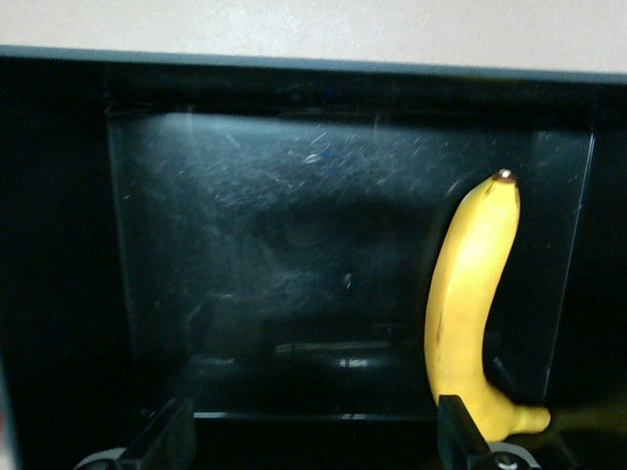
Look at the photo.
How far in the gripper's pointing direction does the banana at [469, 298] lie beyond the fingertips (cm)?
~8.7 centimetres

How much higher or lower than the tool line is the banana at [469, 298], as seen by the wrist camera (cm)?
Up 2.5 centimetres

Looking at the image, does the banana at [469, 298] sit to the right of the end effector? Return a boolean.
True

